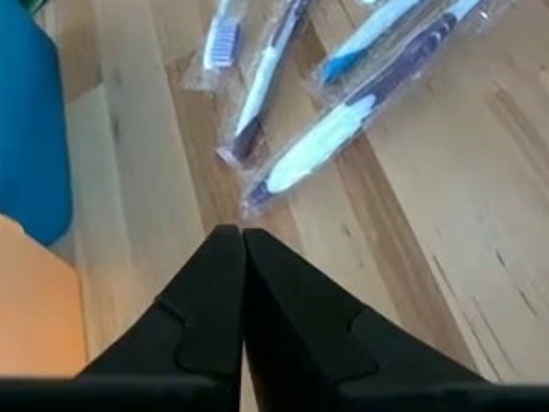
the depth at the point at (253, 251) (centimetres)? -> 9.6 centimetres
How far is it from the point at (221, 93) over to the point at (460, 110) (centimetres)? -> 12.3 centimetres
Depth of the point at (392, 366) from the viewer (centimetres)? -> 6.4 centimetres
